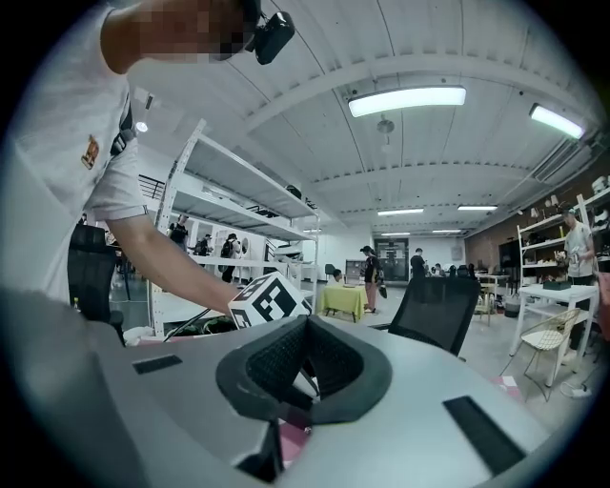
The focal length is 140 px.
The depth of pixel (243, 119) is 154cm.
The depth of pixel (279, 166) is 231cm.
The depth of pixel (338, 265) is 551cm.
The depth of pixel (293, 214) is 243cm.
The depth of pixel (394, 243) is 540cm.
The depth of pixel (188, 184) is 467cm.
